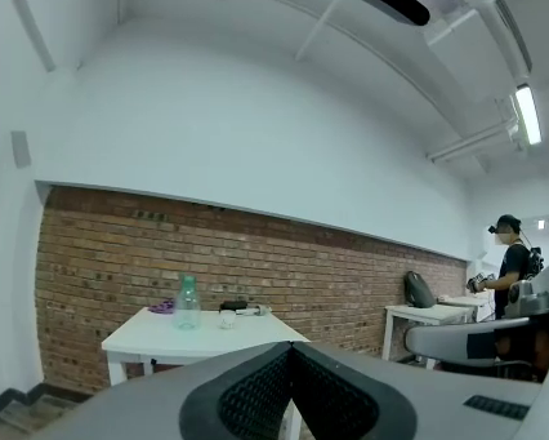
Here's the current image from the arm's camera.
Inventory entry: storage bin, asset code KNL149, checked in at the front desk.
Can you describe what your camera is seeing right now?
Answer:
A room with a brick and white wall, a white table with a green bottle and small items on it, and a person in a cap and face mask standing on the right.
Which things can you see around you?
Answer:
Tables, bottle, purple item, small cup, dark bag, person, brick wall, ceiling light
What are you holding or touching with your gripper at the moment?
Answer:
My gripper doesn't appear to be holding or touching anything.
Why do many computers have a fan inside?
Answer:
The fan moves air over hot parts such as the processor to keep them from overheating.
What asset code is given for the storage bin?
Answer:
KNL149
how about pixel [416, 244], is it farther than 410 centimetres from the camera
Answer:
No.
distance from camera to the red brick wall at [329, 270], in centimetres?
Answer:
151
